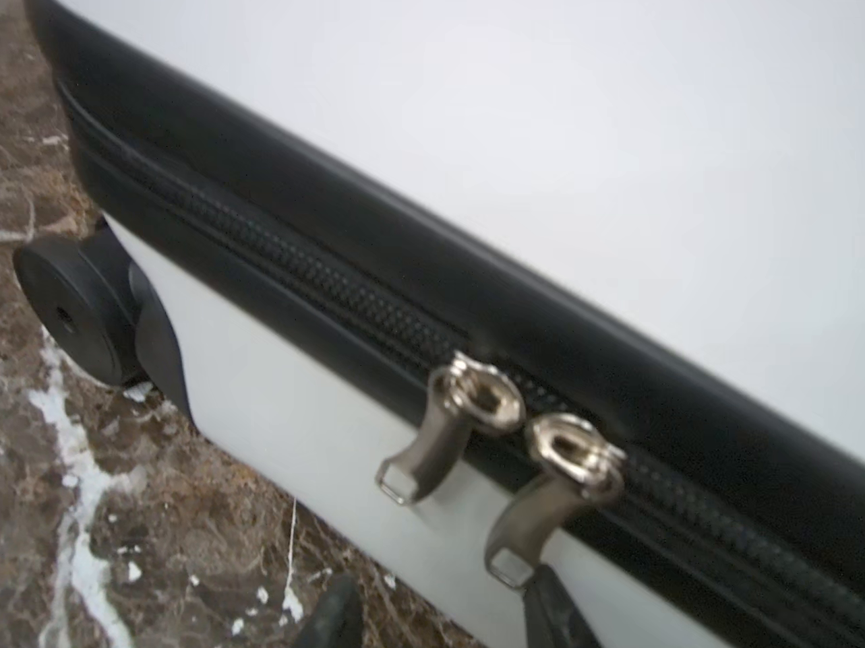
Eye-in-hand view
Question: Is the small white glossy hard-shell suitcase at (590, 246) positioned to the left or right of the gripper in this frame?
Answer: right

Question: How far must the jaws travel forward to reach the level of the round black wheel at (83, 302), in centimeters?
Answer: roughly 8.3 centimeters

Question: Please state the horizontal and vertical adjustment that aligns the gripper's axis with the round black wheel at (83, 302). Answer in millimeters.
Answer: left: 128 millimeters, up: 27 millimeters

